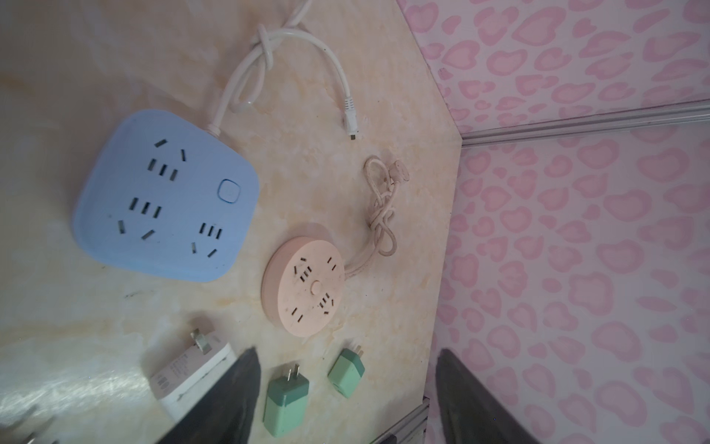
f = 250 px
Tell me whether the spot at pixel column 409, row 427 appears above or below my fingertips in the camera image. below
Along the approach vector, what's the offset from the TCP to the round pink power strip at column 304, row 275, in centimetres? 14.7 cm
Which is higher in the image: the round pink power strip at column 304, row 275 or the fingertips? the round pink power strip at column 304, row 275
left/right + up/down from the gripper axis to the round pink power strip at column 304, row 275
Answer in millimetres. left 45 mm; down 77 mm
